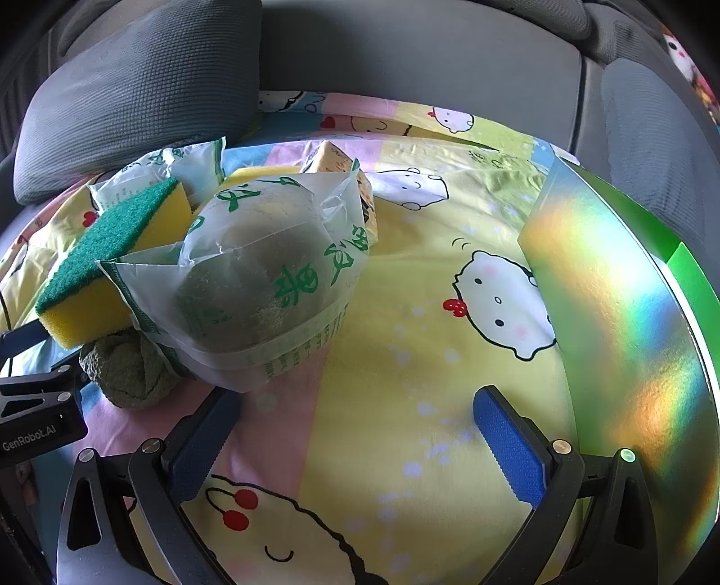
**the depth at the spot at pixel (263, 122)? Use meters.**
Maybe 0.368 metres.

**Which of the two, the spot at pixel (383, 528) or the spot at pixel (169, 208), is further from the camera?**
The spot at pixel (169, 208) is farther.

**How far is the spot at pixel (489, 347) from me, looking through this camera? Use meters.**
Its depth is about 0.122 metres.

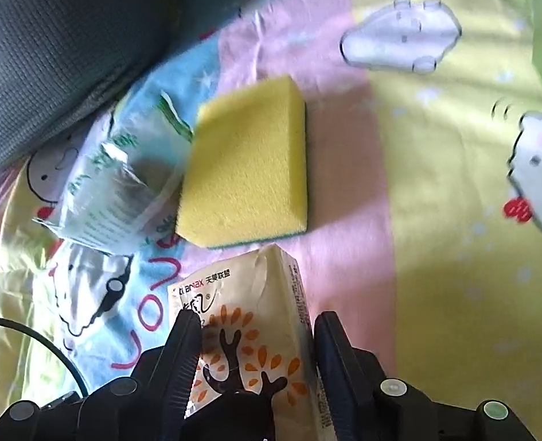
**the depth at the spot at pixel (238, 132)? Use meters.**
Maybe 0.181 metres.

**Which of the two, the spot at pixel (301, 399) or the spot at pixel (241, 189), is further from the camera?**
The spot at pixel (241, 189) is farther.

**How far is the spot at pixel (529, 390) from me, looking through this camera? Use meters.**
Its depth is about 0.093 metres.

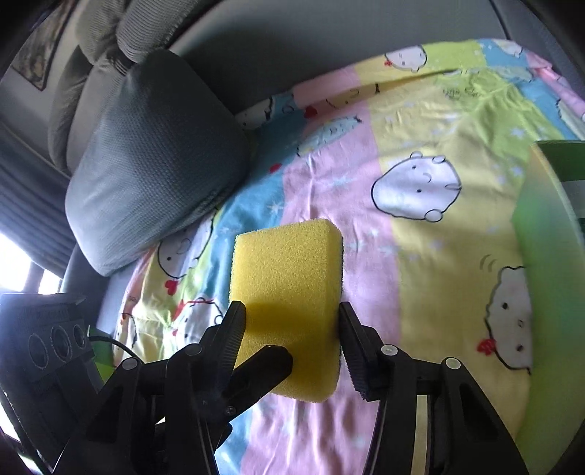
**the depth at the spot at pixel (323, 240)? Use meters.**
Maybe 0.104 metres.

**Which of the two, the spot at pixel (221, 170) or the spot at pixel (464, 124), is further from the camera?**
The spot at pixel (221, 170) is farther.

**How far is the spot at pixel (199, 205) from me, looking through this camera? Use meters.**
Its depth is about 0.336 metres.

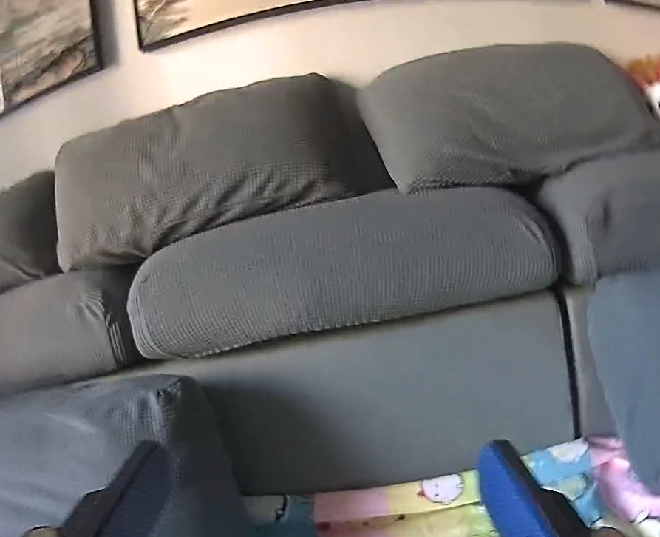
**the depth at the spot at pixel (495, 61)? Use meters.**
Maybe 0.751 metres.

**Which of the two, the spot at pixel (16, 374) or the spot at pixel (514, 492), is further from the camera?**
The spot at pixel (16, 374) is farther.

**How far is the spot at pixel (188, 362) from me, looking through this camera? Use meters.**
Its depth is about 0.723 metres.

